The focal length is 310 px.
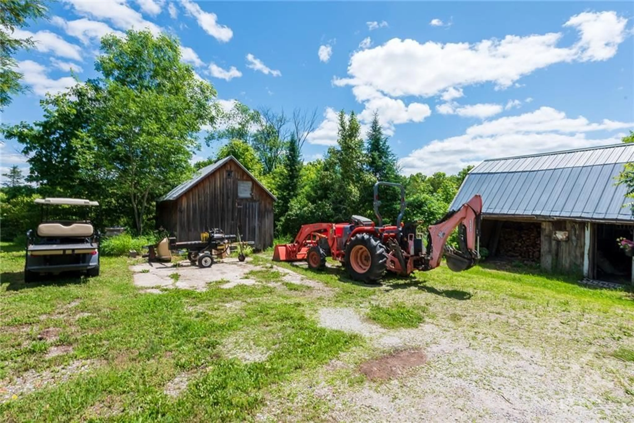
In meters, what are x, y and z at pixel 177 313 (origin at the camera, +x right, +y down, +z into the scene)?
(-2.27, 1.66, 5.05)

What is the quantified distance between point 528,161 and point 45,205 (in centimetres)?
1704

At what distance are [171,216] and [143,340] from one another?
1051cm

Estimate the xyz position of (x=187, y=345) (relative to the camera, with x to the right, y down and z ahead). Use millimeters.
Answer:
(-1628, 1685, 3898)

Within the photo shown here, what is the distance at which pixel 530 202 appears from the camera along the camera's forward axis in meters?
11.1

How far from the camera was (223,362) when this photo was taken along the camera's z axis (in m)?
3.45

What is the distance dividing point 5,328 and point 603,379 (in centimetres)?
751

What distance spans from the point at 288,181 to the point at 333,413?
1664 cm

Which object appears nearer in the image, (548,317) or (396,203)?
(548,317)

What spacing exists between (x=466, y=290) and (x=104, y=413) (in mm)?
6772

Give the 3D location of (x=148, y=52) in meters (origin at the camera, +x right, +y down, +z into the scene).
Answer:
(-11.25, -10.58, 20.72)

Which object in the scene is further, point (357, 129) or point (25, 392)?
point (357, 129)

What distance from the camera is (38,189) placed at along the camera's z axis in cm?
1602

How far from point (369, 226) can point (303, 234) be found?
2.96 meters

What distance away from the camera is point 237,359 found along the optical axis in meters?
3.56

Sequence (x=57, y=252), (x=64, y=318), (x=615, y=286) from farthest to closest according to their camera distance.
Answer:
(x=615, y=286)
(x=57, y=252)
(x=64, y=318)

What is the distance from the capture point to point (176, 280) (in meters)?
7.78

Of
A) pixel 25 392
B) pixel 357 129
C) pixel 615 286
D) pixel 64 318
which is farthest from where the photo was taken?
pixel 357 129

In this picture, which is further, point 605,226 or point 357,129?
point 357,129

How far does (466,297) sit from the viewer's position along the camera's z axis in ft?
21.1

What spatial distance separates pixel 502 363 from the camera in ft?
11.8

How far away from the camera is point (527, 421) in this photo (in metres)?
2.60

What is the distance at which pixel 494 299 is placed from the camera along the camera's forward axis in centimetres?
632
